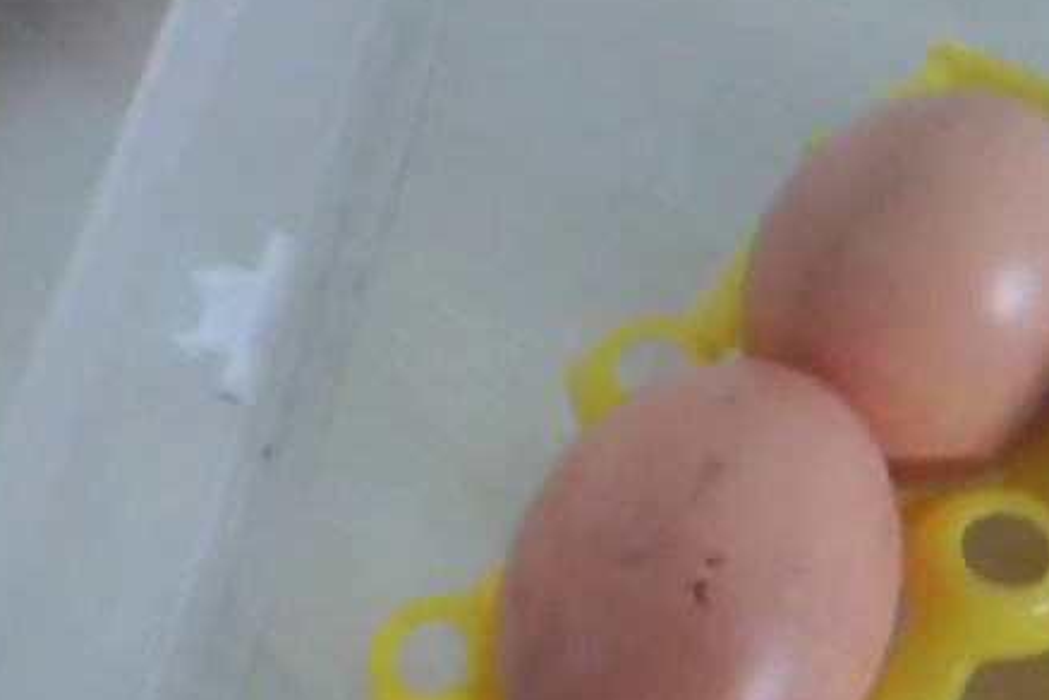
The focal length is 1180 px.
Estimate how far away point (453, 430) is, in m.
0.211
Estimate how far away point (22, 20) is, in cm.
27.3
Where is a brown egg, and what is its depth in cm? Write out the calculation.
Location: (698, 612)
Edges: (515, 541), (880, 663)
Apparent size = sqrt((880 - 515)**2 + (663 - 541)**2) = 385 px
True size ~ 4.2 cm
Distance from the camera = focal length * true size / apparent size = 1180 * 4.2 / 385 = 12.9 cm
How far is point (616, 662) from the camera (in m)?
0.122
